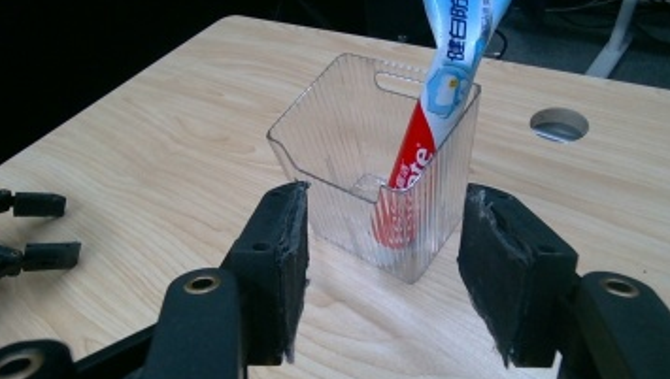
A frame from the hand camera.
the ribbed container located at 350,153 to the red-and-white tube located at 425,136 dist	12cm.
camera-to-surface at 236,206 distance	38cm.
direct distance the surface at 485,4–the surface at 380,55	32cm.
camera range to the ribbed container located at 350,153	34cm.
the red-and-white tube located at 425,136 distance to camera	23cm.
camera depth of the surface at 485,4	21cm.
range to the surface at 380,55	51cm.
